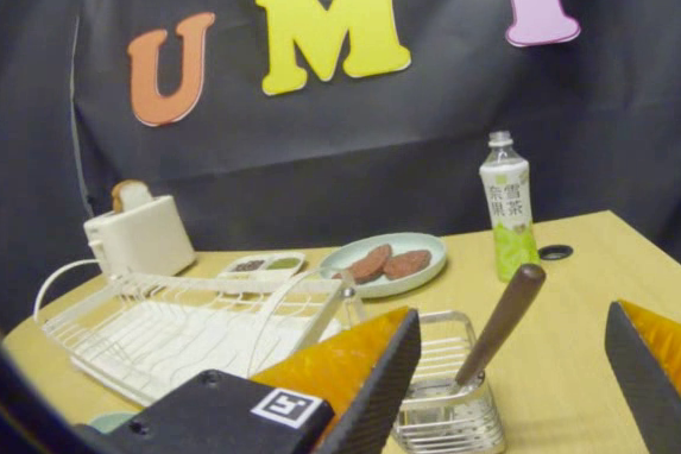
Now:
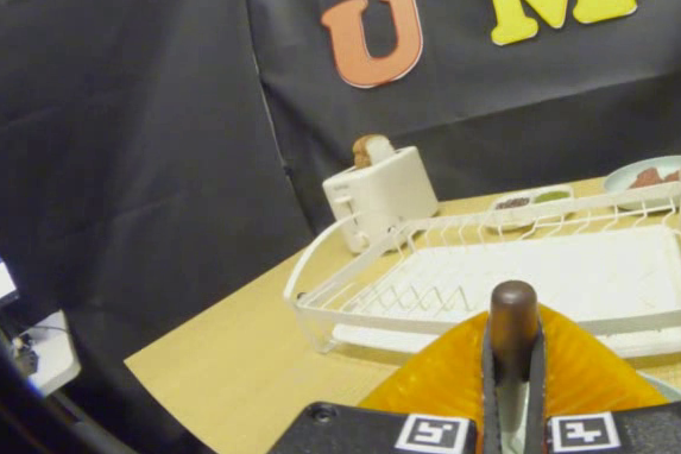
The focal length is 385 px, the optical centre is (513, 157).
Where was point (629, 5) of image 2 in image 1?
[402, 59]
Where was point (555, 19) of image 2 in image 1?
[325, 71]
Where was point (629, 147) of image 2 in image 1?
[387, 215]
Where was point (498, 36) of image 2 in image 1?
[268, 85]
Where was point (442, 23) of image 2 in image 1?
[226, 64]
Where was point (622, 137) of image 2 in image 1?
[379, 204]
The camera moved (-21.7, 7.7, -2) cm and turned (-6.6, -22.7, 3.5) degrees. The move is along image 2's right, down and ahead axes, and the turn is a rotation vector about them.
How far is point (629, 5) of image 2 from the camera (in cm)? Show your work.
In image 1: (402, 59)
Lens distortion: too large to triangulate
Depth by eye ≈ 78.3 cm
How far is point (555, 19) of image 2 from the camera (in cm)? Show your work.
In image 1: (325, 71)
Lens distortion: too large to triangulate
Depth by eye ≈ 82.6 cm
